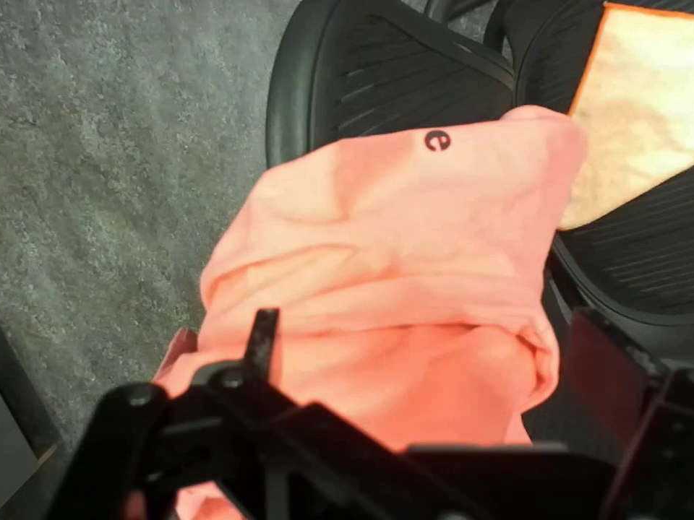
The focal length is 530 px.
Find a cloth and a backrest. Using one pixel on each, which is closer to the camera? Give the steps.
Cloth: at (388, 237), depth ≈ 21.8 cm
Backrest: at (375, 74), depth ≈ 26.6 cm
Compare the depths: 21.8 < 26.6
Answer: cloth
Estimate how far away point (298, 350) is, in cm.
19.7
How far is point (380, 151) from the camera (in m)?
0.238
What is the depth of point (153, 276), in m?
1.374
